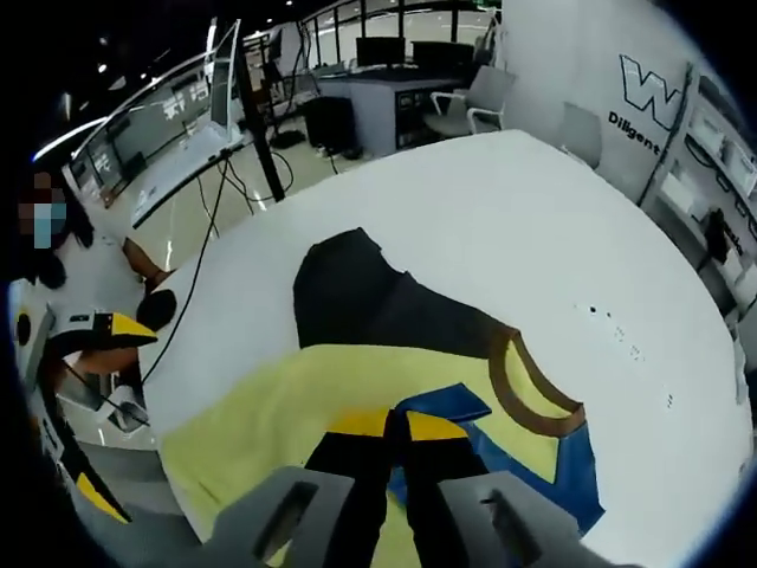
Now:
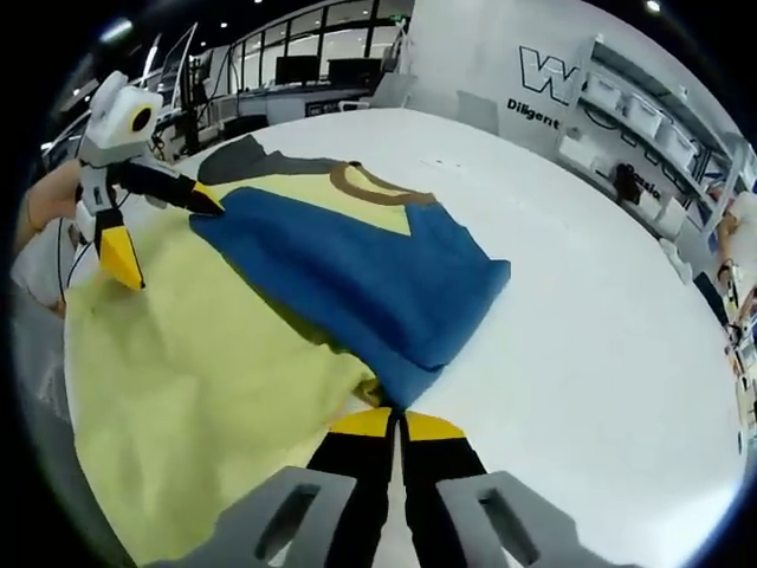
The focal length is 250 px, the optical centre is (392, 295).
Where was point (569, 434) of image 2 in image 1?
out of view
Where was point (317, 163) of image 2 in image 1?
[471, 326]
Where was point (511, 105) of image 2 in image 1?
[612, 119]
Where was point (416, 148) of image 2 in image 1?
[569, 266]
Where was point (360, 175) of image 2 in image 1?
[522, 370]
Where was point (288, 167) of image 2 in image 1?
[434, 328]
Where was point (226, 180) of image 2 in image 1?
[346, 335]
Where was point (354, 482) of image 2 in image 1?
on the gripper
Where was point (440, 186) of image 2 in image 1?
[591, 377]
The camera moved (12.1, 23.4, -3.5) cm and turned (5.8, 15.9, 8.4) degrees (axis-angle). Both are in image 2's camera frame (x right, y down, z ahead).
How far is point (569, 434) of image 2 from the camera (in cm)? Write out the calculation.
Same point in image 1: out of view, so can't triangulate
Estimated depth ≈ 11.2 cm
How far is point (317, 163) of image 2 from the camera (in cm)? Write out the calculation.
Same point in image 1: (471, 326)
Lens distortion: too large to triangulate
Estimated depth ≈ 29.8 cm
